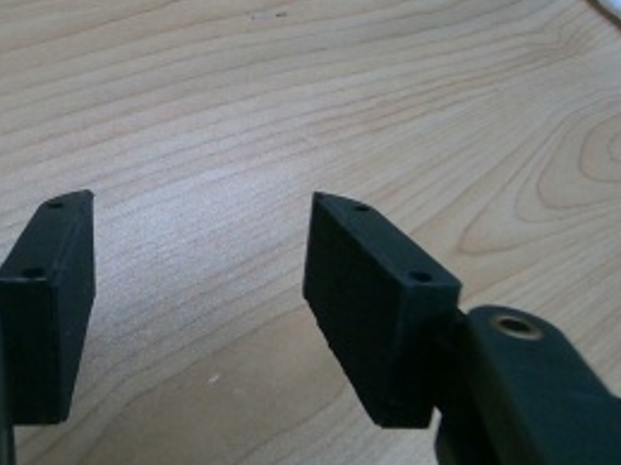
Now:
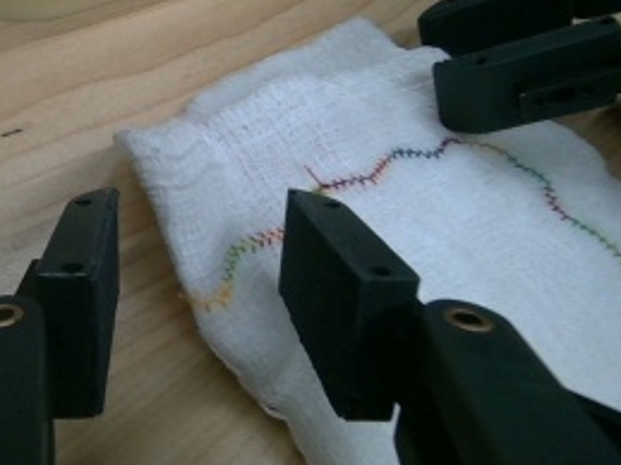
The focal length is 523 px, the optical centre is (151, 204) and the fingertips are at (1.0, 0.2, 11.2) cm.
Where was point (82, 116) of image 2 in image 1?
[318, 12]
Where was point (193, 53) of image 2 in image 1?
out of view
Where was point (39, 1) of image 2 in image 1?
out of view
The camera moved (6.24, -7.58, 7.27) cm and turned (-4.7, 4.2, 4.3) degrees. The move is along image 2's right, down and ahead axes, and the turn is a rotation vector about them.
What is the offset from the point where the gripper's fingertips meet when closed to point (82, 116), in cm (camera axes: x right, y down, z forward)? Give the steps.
Match in image 1: (318, 12)
Lens distortion: small
Without the rotation = (318, 12) rotated by (4.7, -4.2, -4.3) degrees = (265, -45)
Parallax in x = 265 - 82 = 183 px
Pixels from centre = 265 - 151 = 114 px
Depth = (focal length · move right - pixels from centre · move ahead) / parallax = (523 · 6.24 - 114 · 7.27) / 183 = (3263.52 - 828.78) / 183 = 2434.74 / 183 = 13.3 cm
Right of the camera = (x - centre x) · depth / focal length = (82 - 151) · 13.3 / 523 = -1.8 cm
Down from the camera = (y - centre y) · depth / focal length = (116 - 204) · 13.3 / 523 = -2.2 cm
From the fingertips = (right, down, depth) - fingertips = (-1.8, -2.2, 13.3) - (1.0, 0.2, 11.2) = (-2.8, -2.4, 2.1) cm
Is that point where the fingertips would close? no
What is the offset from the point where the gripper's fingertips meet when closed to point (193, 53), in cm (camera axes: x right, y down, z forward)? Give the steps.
Match in image 1: out of view, so can't triangulate
Depth by eye ≈ 15.3 cm
Right of the camera = (x - centre x) · depth / focal length = (193 - 151) · 15.3 / 523 = 1.2 cm
Down from the camera = (y - centre y) · depth / focal length = (53 - 204) · 15.3 / 523 = -4.4 cm
From the fingertips = (right, down, depth) - fingertips = (1.2, -4.4, 15.3) - (1.0, 0.2, 11.2) = (0.2, -4.6, 4.1) cm
Is that point where the fingertips would close? no
